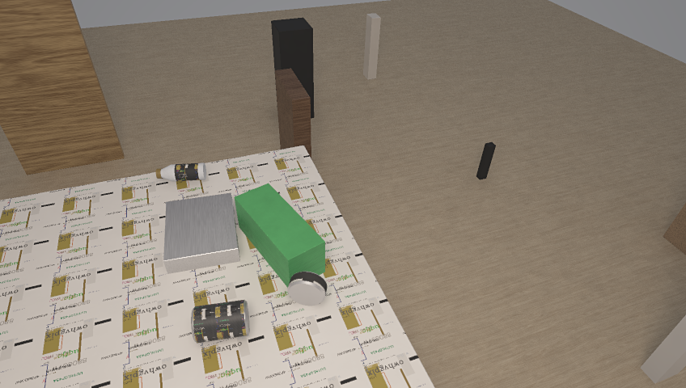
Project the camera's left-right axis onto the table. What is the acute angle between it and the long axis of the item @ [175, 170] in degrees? 7
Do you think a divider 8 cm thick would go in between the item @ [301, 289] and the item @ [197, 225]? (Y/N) Y
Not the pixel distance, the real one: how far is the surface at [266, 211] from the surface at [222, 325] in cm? 30
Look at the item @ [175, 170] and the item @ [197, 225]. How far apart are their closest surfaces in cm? 12
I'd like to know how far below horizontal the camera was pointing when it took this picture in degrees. 40
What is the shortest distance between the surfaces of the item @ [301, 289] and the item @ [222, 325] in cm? 9
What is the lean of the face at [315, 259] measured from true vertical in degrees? 0
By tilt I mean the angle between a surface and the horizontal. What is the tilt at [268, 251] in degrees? 90
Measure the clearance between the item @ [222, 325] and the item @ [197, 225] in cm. 15
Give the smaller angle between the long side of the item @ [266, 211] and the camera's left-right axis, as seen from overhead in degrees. 53
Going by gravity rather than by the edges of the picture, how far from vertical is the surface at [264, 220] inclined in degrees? 90
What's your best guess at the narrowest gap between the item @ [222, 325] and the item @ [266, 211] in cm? 11
